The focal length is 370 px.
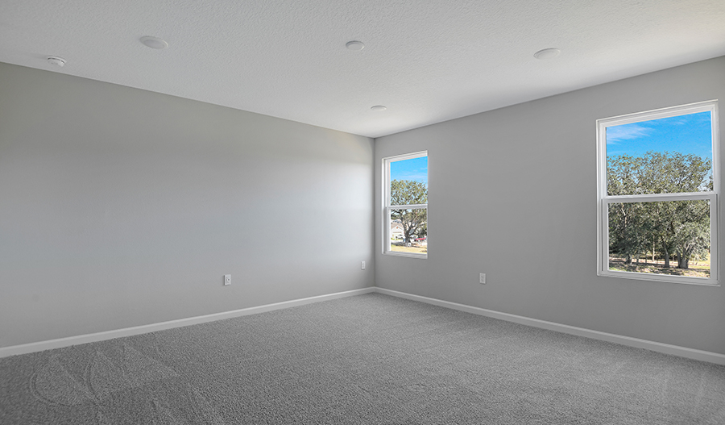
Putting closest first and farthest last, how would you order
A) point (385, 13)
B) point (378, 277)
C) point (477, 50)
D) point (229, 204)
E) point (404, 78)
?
point (385, 13) → point (477, 50) → point (404, 78) → point (229, 204) → point (378, 277)

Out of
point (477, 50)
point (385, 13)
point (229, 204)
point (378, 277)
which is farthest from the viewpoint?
point (378, 277)

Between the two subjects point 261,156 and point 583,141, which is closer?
point 583,141

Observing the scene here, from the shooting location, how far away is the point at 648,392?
248 cm

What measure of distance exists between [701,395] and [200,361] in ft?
11.6

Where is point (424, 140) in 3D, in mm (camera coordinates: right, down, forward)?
(870, -1012, 5258)

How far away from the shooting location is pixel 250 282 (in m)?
4.56

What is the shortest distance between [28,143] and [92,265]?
46.3 inches

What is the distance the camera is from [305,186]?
5129 millimetres

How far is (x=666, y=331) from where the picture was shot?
317 cm

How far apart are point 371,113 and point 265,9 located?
238cm

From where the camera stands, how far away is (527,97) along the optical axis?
4000 mm

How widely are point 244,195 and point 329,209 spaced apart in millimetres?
1300

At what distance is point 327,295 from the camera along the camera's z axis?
17.4 ft

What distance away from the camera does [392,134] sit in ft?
18.8

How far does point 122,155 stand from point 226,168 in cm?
105

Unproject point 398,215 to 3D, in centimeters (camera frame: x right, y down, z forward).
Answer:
(55, 5, 575)

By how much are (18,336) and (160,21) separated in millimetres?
2872

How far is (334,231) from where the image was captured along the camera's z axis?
543cm

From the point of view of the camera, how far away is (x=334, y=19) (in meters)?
2.45

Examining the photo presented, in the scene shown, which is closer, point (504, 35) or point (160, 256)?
point (504, 35)

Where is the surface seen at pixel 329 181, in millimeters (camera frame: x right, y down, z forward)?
(-484, -455, 5391)

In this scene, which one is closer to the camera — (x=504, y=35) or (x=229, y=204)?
(x=504, y=35)
